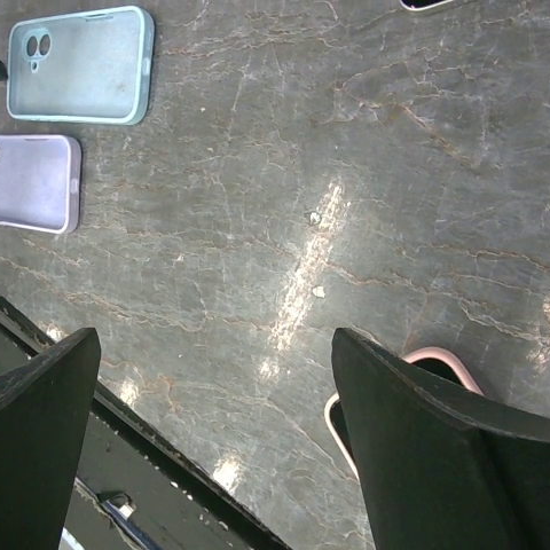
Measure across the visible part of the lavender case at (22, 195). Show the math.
Real size ≈ 7.9 cm
Endpoints: (22, 135), (22, 228)
Size in pixels = 228 - 135 = 93 px
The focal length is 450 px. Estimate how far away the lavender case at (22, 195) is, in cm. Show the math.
Distance = focal length * real size / size in pixels = 450 * 7.9 / 93 = 38.2 cm
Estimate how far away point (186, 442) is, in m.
0.310
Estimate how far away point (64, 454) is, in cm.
11.4
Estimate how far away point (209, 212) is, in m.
0.287
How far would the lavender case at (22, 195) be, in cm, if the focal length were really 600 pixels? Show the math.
Distance = focal length * real size / size in pixels = 600 * 7.9 / 93 = 51.0 cm
